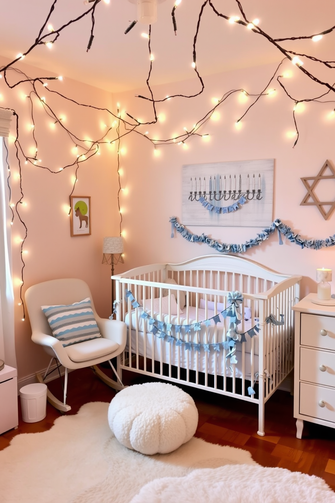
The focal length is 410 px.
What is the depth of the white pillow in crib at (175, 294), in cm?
352.7
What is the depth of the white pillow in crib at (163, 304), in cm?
327.0
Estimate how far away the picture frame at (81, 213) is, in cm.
360.5
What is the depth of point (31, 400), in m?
2.71
